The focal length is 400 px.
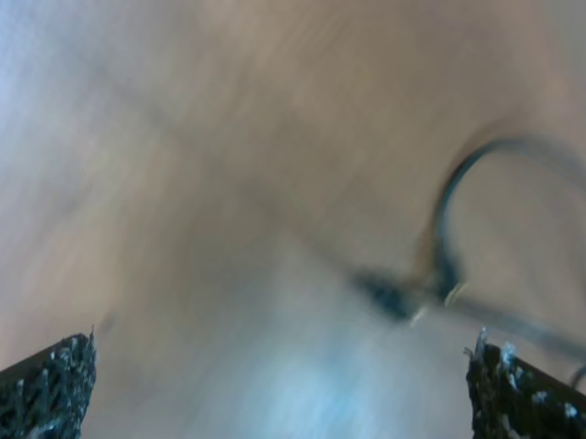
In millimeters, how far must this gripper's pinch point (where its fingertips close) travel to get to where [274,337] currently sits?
101

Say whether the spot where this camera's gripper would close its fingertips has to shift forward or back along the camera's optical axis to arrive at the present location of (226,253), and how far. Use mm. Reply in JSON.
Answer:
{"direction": "forward", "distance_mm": 82}

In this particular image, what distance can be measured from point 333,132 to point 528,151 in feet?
0.573

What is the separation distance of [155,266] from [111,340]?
0.033 metres

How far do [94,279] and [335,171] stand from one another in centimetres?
12.1

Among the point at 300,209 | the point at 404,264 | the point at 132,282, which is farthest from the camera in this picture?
the point at 404,264

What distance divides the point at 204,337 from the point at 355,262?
89 mm

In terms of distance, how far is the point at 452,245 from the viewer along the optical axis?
10.06 inches

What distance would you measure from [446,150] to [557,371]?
23.8cm

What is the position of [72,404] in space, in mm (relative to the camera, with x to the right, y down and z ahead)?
(-49, 41, 86)

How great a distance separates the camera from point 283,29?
0.183m

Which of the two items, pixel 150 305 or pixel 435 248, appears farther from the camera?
pixel 435 248

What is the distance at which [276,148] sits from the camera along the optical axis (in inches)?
7.30

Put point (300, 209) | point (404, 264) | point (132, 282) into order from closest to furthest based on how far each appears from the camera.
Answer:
point (132, 282)
point (300, 209)
point (404, 264)

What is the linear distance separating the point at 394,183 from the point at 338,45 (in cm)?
8.0

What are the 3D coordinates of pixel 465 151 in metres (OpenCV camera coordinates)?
(0.110, -0.043, 0.254)

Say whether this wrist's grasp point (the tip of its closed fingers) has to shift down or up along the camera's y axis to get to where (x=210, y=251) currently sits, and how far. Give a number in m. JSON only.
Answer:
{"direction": "up", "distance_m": 0.020}

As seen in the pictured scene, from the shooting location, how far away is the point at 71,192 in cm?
14.4

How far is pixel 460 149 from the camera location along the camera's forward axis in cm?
25.1

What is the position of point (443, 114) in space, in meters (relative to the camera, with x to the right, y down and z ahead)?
(0.091, -0.064, 0.241)

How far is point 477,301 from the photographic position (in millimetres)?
275

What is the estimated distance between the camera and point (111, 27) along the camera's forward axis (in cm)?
14.7

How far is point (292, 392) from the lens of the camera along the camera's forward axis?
7.95 inches

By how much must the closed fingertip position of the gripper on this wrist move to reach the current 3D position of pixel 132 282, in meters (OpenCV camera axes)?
(-0.062, -0.009, 0.063)

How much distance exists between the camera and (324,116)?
19.8 centimetres

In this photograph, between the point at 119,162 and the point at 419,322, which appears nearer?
the point at 119,162

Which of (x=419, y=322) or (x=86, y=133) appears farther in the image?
(x=419, y=322)
